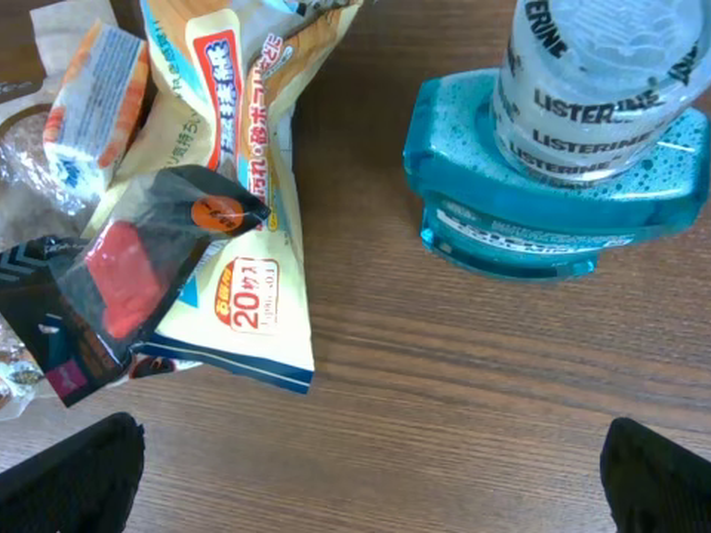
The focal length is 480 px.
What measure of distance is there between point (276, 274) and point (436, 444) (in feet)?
0.369

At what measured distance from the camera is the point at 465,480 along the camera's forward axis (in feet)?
0.746

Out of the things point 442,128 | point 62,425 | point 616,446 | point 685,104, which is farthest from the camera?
point 62,425

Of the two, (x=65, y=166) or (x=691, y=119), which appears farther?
(x=65, y=166)

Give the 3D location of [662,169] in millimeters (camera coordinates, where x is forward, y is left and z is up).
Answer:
(102, -67, 21)

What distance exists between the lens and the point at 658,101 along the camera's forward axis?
66 millimetres

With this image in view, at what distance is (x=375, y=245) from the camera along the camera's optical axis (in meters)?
0.250

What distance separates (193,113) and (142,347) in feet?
0.397

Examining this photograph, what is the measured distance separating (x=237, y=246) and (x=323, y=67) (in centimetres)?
12.1

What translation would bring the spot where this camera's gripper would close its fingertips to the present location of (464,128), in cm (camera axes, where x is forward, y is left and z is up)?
(1.7, -2.3, 6.7)

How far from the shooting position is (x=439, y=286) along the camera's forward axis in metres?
0.241

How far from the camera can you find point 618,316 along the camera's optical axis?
223mm

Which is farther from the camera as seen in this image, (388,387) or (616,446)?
(388,387)

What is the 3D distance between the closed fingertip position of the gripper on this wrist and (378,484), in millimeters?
158

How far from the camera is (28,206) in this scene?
10.32 inches

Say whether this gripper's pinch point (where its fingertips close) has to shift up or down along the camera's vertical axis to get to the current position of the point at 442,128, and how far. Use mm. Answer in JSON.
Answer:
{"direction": "up", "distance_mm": 67}

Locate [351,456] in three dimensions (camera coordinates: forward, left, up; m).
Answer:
(0.239, 0.002, -0.095)

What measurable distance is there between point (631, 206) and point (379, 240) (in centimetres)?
15.2

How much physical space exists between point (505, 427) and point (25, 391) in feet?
0.797

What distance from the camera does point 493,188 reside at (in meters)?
0.111

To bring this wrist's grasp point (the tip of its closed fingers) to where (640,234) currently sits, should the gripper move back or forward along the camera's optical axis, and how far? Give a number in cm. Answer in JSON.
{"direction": "forward", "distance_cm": 2.1}

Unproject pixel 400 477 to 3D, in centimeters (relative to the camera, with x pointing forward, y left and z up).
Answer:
(23.4, -2.2, -10.3)

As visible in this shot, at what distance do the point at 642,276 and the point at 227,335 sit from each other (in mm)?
199

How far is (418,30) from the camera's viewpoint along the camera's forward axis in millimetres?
260

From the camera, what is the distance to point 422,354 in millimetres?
238

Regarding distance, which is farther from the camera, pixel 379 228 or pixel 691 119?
pixel 379 228

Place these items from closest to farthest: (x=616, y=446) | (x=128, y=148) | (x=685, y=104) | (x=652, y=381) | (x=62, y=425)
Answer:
(x=685, y=104), (x=616, y=446), (x=652, y=381), (x=128, y=148), (x=62, y=425)
